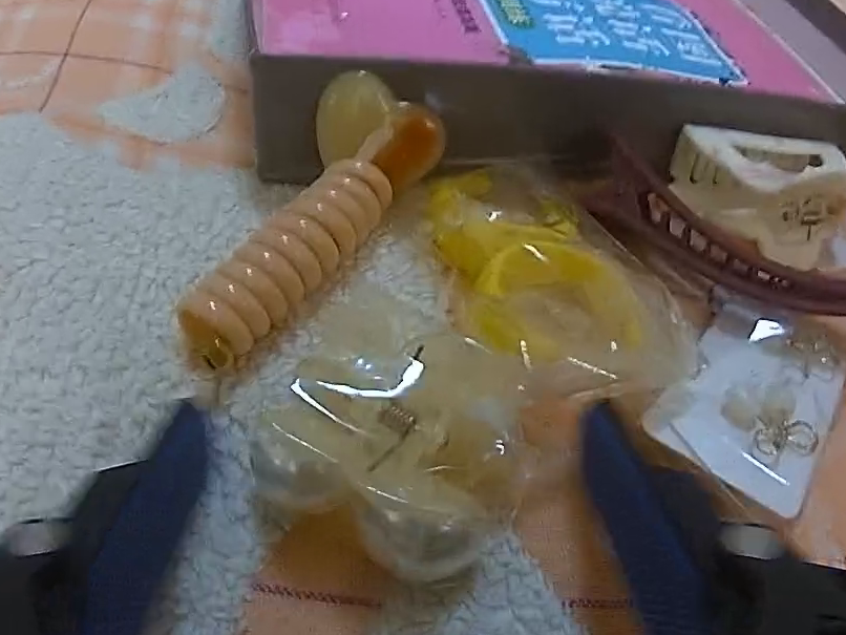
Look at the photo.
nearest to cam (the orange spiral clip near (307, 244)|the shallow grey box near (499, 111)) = orange spiral clip
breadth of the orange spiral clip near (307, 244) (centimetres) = 1.8
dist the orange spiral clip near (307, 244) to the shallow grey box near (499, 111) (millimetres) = 65
